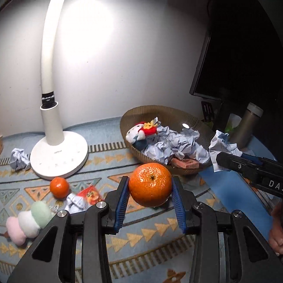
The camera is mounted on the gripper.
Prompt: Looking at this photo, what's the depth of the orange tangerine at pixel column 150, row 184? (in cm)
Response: 9.7 cm

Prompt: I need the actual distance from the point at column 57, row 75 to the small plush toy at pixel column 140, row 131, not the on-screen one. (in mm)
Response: 260 mm

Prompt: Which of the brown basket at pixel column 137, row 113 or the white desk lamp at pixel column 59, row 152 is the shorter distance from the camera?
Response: the white desk lamp

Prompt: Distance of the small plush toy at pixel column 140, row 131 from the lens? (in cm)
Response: 25.8 cm

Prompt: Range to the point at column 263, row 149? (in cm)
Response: 38.1 cm

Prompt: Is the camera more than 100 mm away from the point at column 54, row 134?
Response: yes

